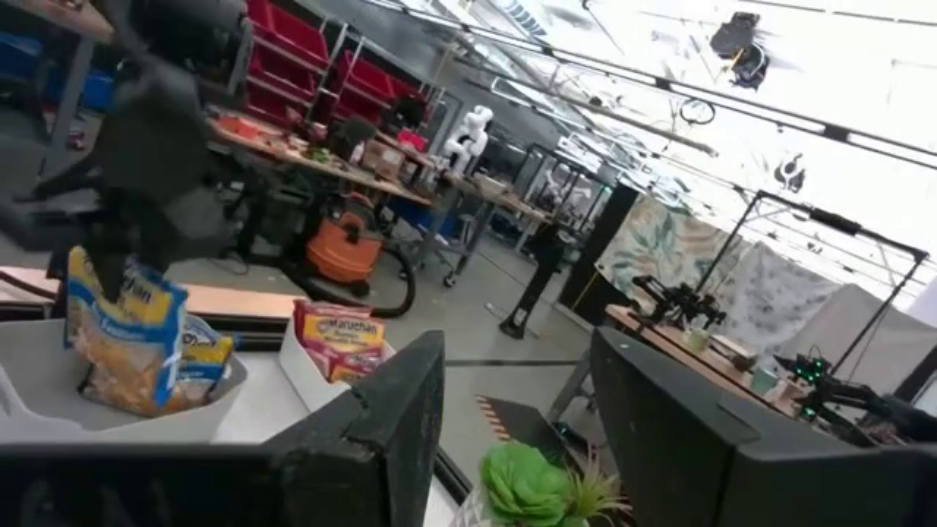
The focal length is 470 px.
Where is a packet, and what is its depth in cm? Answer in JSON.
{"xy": [340, 335], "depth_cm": 69.3}
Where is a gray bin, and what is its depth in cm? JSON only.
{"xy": [47, 415], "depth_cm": 44.1}
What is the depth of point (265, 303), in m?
0.830
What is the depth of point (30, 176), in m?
2.463
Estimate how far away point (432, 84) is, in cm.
513.4
